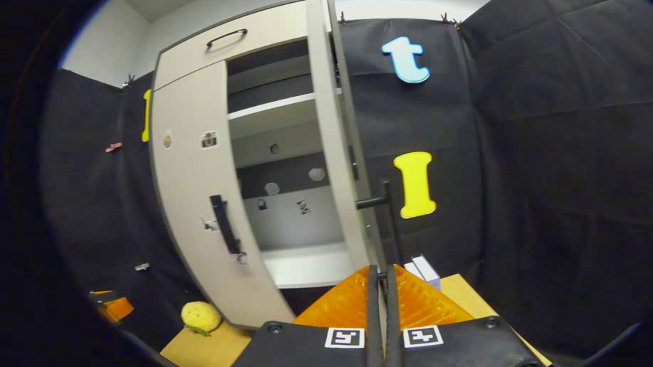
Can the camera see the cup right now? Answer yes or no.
no
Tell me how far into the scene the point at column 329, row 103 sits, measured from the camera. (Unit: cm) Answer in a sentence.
The distance from the camera to the point at column 329, row 103 is 17.3 cm.
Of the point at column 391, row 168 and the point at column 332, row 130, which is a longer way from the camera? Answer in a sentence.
Out of the point at column 391, row 168 and the point at column 332, row 130, the one further from the camera is the point at column 391, row 168.
